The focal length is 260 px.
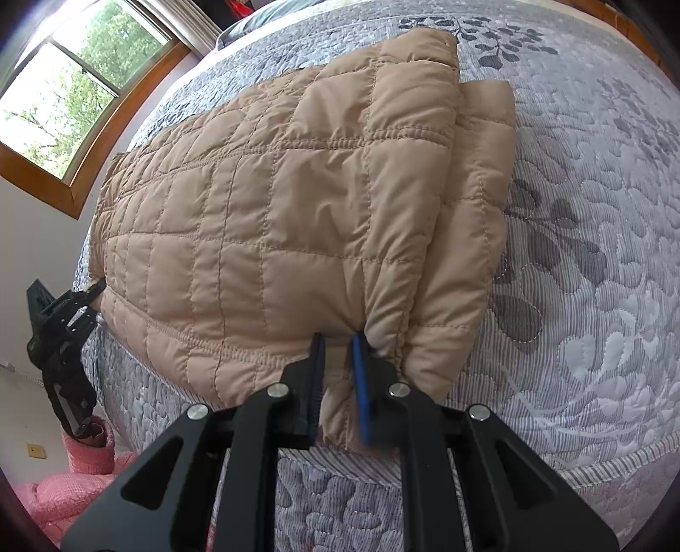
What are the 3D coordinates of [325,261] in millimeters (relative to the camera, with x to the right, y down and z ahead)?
(-7, -7, 113)

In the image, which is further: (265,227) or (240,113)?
(240,113)

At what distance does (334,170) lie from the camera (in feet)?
0.38

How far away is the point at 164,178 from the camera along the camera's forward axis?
16.1 centimetres

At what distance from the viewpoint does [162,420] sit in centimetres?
16.7

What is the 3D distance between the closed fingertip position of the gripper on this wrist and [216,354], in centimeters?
7.3

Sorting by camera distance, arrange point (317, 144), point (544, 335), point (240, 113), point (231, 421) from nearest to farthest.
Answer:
point (231, 421) < point (544, 335) < point (317, 144) < point (240, 113)

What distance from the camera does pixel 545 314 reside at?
3.72 inches

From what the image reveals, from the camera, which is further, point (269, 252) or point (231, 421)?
point (269, 252)

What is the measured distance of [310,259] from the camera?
0.373 ft

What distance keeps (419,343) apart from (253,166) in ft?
0.39

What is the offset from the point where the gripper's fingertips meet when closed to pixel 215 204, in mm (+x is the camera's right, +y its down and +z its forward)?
(-72, -77, 1)

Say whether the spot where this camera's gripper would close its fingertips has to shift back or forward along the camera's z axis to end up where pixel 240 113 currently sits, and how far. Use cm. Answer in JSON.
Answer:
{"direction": "forward", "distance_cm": 2.5}

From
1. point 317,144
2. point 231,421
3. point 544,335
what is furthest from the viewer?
point 317,144

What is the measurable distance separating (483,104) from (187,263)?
7.64 inches

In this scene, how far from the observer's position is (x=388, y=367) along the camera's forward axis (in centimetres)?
8.9

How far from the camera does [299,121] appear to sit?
0.12m

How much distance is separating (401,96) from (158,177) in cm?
19.4

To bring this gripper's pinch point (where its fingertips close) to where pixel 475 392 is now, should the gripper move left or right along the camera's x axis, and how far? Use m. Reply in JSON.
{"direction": "right", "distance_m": 0.060}

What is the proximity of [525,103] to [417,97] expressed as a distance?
108mm

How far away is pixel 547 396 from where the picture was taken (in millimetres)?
84

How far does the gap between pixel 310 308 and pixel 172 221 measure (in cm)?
11.3

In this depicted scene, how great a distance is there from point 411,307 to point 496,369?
0.170ft

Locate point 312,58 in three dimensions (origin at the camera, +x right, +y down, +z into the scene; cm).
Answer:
(-3.6, -26.9, 23.3)

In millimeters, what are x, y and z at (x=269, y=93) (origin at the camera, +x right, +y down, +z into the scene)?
(-55, -139, 155)

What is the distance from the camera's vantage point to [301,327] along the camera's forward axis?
11.7cm
